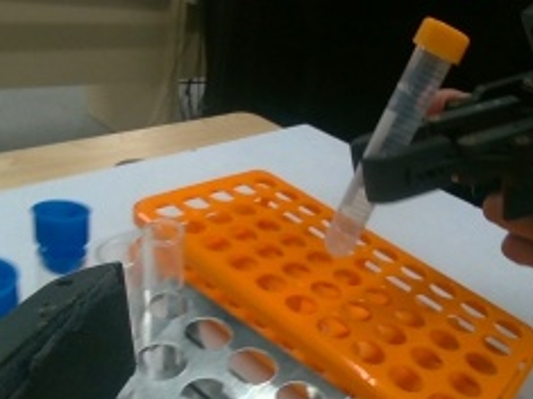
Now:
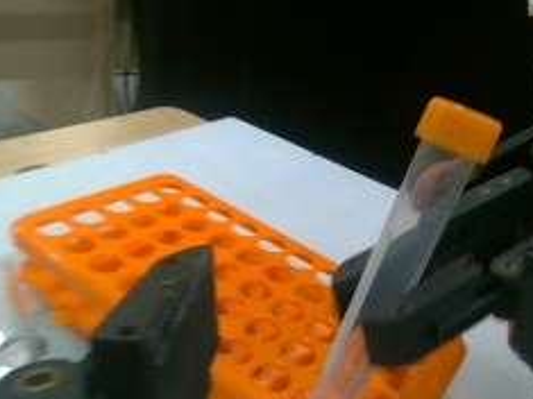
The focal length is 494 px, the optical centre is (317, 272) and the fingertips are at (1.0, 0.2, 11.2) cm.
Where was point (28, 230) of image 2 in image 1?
[148, 210]
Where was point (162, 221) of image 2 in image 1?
[260, 211]
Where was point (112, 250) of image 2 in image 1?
[220, 233]
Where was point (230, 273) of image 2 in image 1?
[322, 262]
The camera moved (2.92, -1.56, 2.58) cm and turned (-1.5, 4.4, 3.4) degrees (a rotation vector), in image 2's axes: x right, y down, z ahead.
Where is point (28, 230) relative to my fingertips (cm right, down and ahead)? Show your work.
Same point in image 1: (148, 210)
Lens distortion: small
Corrected for the turn = (148, 210) rotated by (1.5, -4.4, -3.4) degrees = (100, 206)
Parallax in x = 100 - 28 = 72 px
Pixels from centre = 100 - 317 = -217 px
Depth = (focal length × move right - pixels from centre × move ahead) / parallax = (494 × 2.92 - (-217) × 2.58) / 72 = (1442.48 - (-559.86)) / 72 = 2002.34 / 72 = 27.8 cm
Right of the camera = (x - centre x) × depth / focal length = (28 - 317) × 27.8 / 494 = -16.3 cm
Down from the camera = (y - centre y) × depth / focal length = (230 - 272) × 27.8 / 494 = -2.4 cm
Offset = (right, down, depth) - fingertips = (-16.3, -2.4, 27.8) - (1.0, 0.2, 11.2) = (-17.3, -2.6, 16.6) cm
Between the fingers? no
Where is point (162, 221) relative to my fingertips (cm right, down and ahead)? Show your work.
Same point in image 1: (260, 211)
Lens distortion: small
Corrected for the turn = (260, 211) rotated by (1.5, -4.4, -3.4) degrees = (217, 202)
Parallax in x = 217 - 162 = 55 px
Pixels from centre = 217 - 317 = -100 px
Depth = (focal length × move right - pixels from centre × move ahead) / parallax = (494 × 2.92 - (-100) × 2.58) / 55 = (1442.48 - (-258)) / 55 = 1700.48 / 55 = 30.9 cm
Right of the camera = (x - centre x) × depth / focal length = (162 - 317) × 30.9 / 494 = -9.7 cm
Down from the camera = (y - centre y) × depth / focal length = (221 - 272) × 30.9 / 494 = -3.2 cm
Offset = (right, down, depth) - fingertips = (-9.7, -3.2, 30.9) - (1.0, 0.2, 11.2) = (-10.7, -3.4, 19.7) cm
Between the fingers? no
